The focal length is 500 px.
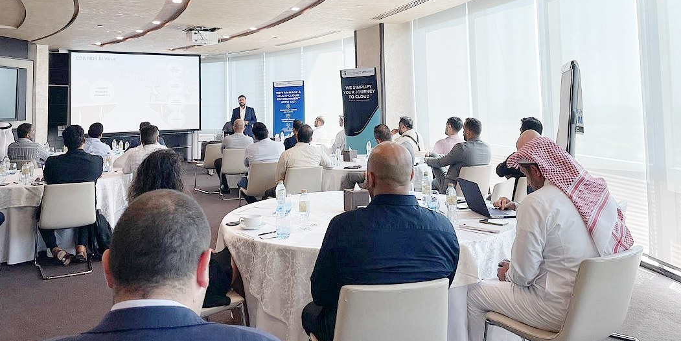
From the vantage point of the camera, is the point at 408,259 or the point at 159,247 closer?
the point at 159,247

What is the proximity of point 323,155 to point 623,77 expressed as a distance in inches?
132

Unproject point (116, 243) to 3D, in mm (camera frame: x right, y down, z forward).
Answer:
(-456, 149, 1022)

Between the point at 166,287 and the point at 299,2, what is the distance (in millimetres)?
7809

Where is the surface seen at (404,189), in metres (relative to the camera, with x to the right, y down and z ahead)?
(0.27, 0.08, 2.12)

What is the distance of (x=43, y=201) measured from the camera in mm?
4605

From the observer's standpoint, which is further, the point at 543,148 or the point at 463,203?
the point at 463,203

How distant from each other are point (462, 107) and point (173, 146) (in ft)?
31.6

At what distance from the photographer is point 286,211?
10.3ft

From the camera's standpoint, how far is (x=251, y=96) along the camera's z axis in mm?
15202

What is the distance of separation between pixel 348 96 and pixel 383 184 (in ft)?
25.3

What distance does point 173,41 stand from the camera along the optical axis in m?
12.0

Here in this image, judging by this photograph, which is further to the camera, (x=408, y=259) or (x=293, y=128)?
(x=293, y=128)

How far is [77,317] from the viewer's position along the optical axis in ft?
12.1

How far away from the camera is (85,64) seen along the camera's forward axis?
38.0 ft

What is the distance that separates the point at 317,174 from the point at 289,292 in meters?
3.14

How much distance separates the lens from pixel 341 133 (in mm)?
9756

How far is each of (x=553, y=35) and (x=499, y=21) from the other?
1.26m

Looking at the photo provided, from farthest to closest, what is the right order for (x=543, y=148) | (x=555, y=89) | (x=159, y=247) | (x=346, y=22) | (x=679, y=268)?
(x=346, y=22), (x=555, y=89), (x=679, y=268), (x=543, y=148), (x=159, y=247)

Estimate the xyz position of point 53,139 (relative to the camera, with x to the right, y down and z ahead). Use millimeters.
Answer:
(-7263, -779, 12683)

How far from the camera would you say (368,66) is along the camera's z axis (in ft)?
33.0

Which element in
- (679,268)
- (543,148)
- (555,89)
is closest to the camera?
(543,148)

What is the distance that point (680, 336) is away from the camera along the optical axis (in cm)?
329
